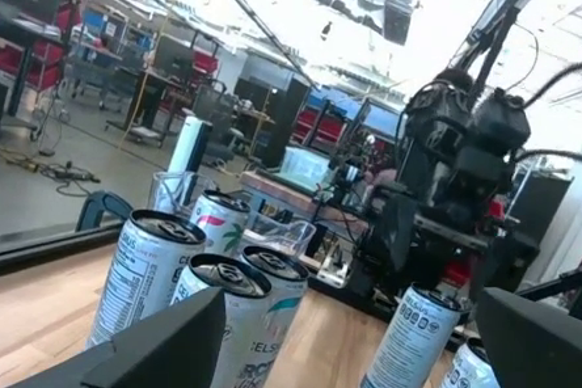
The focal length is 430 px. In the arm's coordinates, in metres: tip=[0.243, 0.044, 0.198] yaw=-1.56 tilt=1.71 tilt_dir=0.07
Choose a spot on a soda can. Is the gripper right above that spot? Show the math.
Soda can: pixel (285, 271)
Going straight down, the gripper lands: below the picture
Offset right in the picture ≈ -0.015 m
Offset up in the picture ≈ 0.203 m
Picture right, in the arm's axes = (cos(yaw), sin(yaw)) = (cos(-1.56), sin(-1.56)) = (0.011, -1.000)
Picture up, in the arm's axes = (-sin(yaw), cos(yaw)) = (1.000, 0.011)
Move = offset right × picture right + offset up × picture up = -0.015 × (0.011, -1.000) + 0.203 × (1.000, 0.011) = (0.203, 0.017) m
Goal = tip + move = (0.243, 0.044) + (0.203, 0.017) = (0.446, 0.061) m
Distance to move = √(0.203² + 0.017²) = 0.204 m
Lined up (within 0.02 m)? 0.204 ≥ 0.02, so no
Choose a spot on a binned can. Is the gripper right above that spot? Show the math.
Binned can: pixel (430, 313)
Going straight down, the gripper lands: below the picture
Offset right in the picture ≈ 0.127 m
Offset up in the picture ≈ 0.271 m
Picture right, in the arm's axes = (cos(yaw), sin(yaw)) = (cos(-1.56), sin(-1.56)) = (0.011, -1.000)
Picture up, in the arm's axes = (-sin(yaw), cos(yaw)) = (1.000, 0.011)
Move = offset right × picture right + offset up × picture up = 0.127 × (0.011, -1.000) + 0.271 × (1.000, 0.011) = (0.272, -0.124) m
Goal = tip + move = (0.243, 0.044) + (0.272, -0.124) = (0.515, -0.080) m
Distance to move = √(0.272² + (-0.124)²) = 0.299 m
Lined up (within 0.02 m)? 0.299 ≥ 0.02, so no
